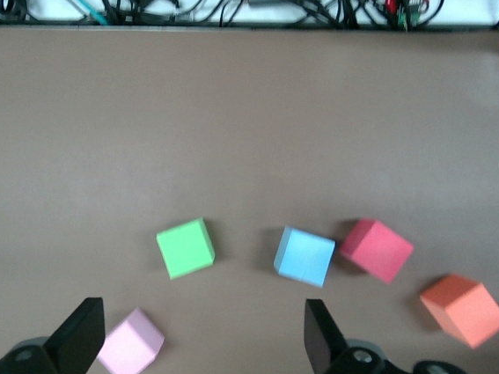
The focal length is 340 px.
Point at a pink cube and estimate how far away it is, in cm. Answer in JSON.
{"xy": [131, 346], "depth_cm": 45.3}
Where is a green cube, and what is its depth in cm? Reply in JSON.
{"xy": [186, 246], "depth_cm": 45.3}
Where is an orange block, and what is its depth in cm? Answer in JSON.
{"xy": [458, 300], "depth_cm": 44.5}
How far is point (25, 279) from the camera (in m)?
0.52
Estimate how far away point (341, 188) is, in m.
0.51
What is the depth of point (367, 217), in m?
0.51
